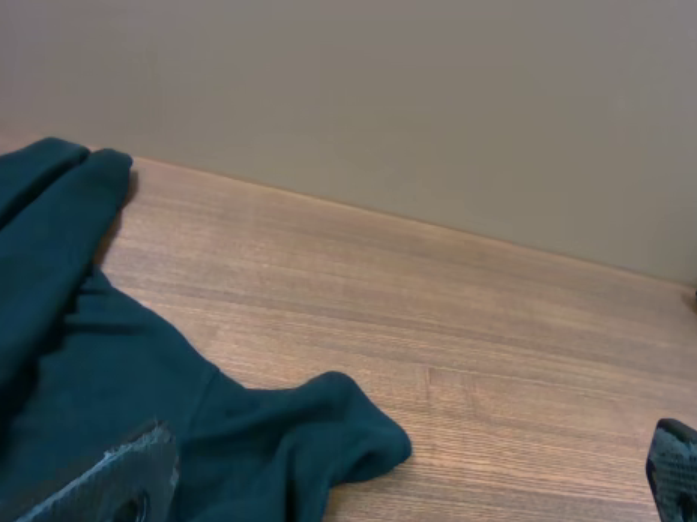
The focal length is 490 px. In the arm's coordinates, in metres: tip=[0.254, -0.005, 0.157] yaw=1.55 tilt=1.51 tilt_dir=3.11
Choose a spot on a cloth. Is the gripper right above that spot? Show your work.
Cloth: pixel (350, 432)
Where the gripper would land: below the image
Gap right in the image ≈ 0.003 m
Gap up in the image ≈ 0.139 m
Image right, in the arm's axes = (cos(yaw), sin(yaw)) = (cos(1.55), sin(1.55)) = (0.021, 1.000)
Image up, in the arm's axes = (-sin(yaw), cos(yaw)) = (-1.000, 0.021)
Move = gap right × image right + gap up × image up = 0.003 × (0.021, 1.000) + 0.139 × (-1.000, 0.021) = (-0.139, 0.006) m
Target = tip + move = (0.254, -0.005) + (-0.139, 0.006) = (0.115, 0.001) m
Distance to move = √((-0.139)² + 0.006²) = 0.139 m
Lined up (within 0.02 m)? 0.139 ≥ 0.02, so no
